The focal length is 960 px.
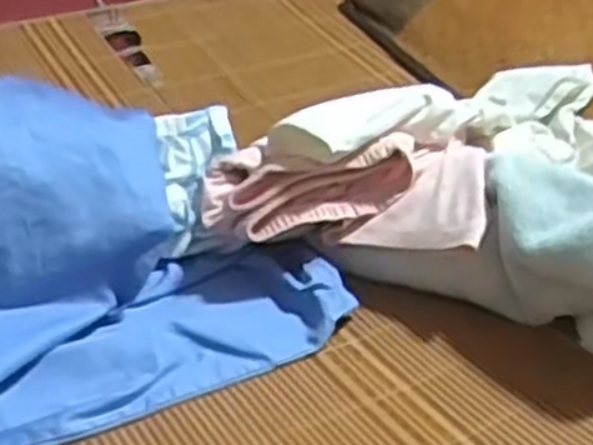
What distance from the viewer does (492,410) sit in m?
0.692

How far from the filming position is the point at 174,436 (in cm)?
67.2

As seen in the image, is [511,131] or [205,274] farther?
[511,131]

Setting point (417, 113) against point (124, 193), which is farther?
point (417, 113)

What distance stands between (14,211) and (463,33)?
2.230ft

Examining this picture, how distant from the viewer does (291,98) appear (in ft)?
3.800

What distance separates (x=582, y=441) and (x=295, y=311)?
10.15 inches

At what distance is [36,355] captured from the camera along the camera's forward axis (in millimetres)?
713

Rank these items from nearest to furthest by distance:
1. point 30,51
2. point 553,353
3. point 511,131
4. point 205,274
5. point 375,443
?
point 375,443 → point 553,353 → point 205,274 → point 511,131 → point 30,51

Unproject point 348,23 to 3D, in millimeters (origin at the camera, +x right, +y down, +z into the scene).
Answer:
(73, -273, 1346)

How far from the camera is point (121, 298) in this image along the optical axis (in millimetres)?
782

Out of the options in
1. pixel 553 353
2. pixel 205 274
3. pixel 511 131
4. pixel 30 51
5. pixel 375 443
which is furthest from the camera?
pixel 30 51

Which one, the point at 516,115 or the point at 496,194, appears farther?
the point at 516,115

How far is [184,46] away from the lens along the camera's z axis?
125.0 cm

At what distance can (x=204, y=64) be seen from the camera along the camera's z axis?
1.220 meters

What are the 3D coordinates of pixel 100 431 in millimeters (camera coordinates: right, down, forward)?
(-134, 144, 671)

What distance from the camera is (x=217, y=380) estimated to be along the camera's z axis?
2.361 ft

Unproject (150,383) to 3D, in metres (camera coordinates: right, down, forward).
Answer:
(-0.105, 0.117, 0.707)

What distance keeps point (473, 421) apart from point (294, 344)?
15.8 cm

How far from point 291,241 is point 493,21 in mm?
509

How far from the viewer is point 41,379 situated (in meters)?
0.695

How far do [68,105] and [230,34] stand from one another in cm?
54.5
